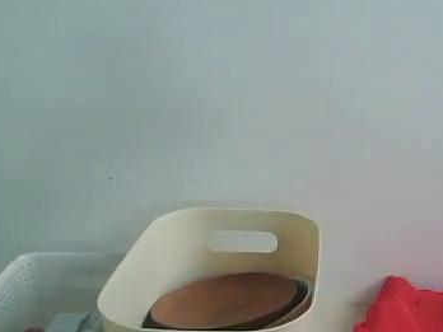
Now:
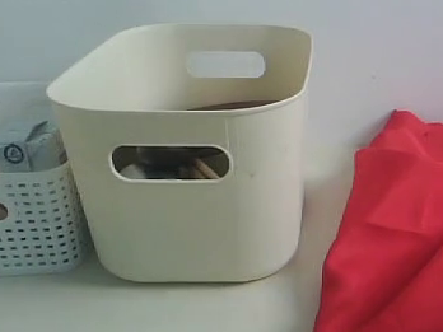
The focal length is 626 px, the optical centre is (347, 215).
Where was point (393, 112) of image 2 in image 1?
[388, 278]
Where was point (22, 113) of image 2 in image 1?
[60, 279]
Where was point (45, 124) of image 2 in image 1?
[89, 317]
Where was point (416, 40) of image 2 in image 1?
[411, 220]
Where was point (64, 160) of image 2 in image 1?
out of view
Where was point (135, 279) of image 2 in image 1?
out of view
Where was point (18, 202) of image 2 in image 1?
out of view
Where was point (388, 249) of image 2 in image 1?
out of view
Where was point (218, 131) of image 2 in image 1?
out of view
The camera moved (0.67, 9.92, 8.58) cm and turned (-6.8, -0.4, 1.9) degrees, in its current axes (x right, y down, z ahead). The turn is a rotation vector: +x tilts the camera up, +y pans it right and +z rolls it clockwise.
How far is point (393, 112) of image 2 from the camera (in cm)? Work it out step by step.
Match in image 1: (388, 278)
Lens distortion: small
Corrected for the turn = (388, 278) rotated by (6.8, 0.4, -1.9) degrees = (393, 202)
Disparity in y = 202 − 112 = 90 px
Pixels from centre = 202 − 215 = -13 px
Depth = (focal length × move down − pixels from centre × move ahead) ÷ disparity = (626 × 9.92 − (-13) × 8.58) ÷ 90 = (6209.92 − (-111.54)) ÷ 90 = 6321.46 ÷ 90 = 70.2 cm
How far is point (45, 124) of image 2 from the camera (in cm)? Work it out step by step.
Match in image 1: (89, 317)
Lens distortion: small
Corrected for the turn = (89, 317) rotated by (6.8, 0.4, -1.9) degrees = (100, 250)
Disparity in y = 250 − 124 = 126 px
Pixels from centre = 250 − 215 = 35 px
Depth = (focal length × move down − pixels from centre × move ahead) ÷ disparity = (626 × 9.92 − 35 × 8.58) ÷ 126 = (6209.92 − 300.3) ÷ 126 = 5909.62 ÷ 126 = 46.9 cm
